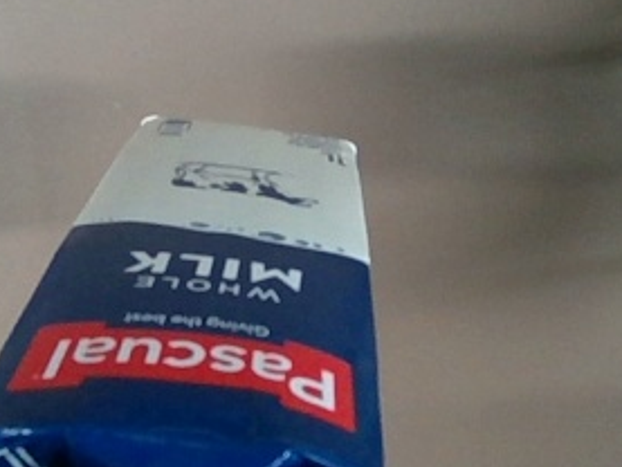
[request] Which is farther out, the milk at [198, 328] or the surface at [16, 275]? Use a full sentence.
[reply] Comparing the surface at [16, 275] and the milk at [198, 328], the more distant object is the surface at [16, 275].
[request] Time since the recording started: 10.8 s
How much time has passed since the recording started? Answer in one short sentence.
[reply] 10.8 seconds have passed since the recording started.
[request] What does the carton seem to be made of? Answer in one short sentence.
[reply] It seems to be made of coated cardboard.
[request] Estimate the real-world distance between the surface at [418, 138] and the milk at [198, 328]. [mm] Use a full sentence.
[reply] The real-world distance between the surface at [418, 138] and the milk at [198, 328] is approximately 381 mm.
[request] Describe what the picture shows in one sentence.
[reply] A blue and white carton of Pascual whole milk appears upside down against a plain, blurry brownish background.
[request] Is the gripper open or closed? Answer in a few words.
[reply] No gripper is visible.
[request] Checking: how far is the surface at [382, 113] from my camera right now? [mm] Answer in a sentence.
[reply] The distance between the camera and the surface at [382, 113] comes out to 503 mm.
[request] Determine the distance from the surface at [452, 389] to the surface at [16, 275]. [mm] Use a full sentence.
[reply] The Euclidean distance from the surface at [452, 389] to the surface at [16, 275] measures 296 mm.
